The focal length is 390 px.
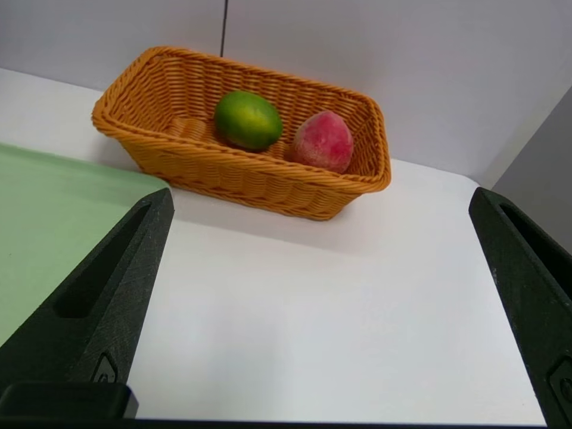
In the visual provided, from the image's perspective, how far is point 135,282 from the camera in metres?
0.09

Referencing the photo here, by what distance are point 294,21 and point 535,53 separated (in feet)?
0.93

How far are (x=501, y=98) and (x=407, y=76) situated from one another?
12.5 cm

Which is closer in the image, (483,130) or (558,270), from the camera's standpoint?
(558,270)

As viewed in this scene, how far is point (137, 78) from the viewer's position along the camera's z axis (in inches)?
16.70

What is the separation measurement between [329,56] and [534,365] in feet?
1.48

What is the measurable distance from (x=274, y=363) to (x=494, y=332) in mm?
227

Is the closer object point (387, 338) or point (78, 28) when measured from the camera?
point (387, 338)

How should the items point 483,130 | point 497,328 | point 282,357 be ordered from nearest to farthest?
point 282,357 < point 497,328 < point 483,130

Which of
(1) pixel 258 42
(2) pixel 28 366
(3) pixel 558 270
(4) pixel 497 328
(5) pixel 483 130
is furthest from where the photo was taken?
(5) pixel 483 130

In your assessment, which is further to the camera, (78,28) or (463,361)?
(78,28)

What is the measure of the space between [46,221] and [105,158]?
0.356ft

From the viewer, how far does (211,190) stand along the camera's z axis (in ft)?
1.38

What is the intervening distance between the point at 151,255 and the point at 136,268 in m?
0.01

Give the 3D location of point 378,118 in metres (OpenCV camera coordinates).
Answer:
(0.110, -0.115, 0.464)

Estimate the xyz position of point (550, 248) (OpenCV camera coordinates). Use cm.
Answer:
(6.3, 0.8, 9.0)

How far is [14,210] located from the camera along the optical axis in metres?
0.36

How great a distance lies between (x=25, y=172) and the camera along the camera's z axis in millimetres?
396

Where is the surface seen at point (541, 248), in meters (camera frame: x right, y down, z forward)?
(0.061, 0.008, 0.092)

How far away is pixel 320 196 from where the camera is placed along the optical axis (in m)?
0.39

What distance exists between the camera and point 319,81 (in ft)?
1.61

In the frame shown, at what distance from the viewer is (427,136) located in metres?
0.54

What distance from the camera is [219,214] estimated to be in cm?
41.7
